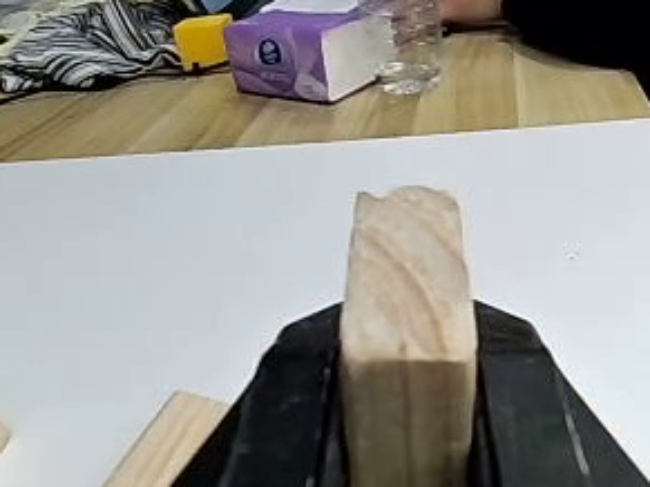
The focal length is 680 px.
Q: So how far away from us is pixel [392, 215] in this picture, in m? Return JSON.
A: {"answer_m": 0.085}
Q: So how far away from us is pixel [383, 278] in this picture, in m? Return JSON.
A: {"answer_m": 0.074}
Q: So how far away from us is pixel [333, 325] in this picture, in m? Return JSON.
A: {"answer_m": 0.079}
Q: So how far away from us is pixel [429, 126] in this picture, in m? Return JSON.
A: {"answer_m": 0.461}
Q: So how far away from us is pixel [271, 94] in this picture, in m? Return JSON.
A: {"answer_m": 0.580}
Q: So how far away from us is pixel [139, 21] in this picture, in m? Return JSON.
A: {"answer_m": 0.739}
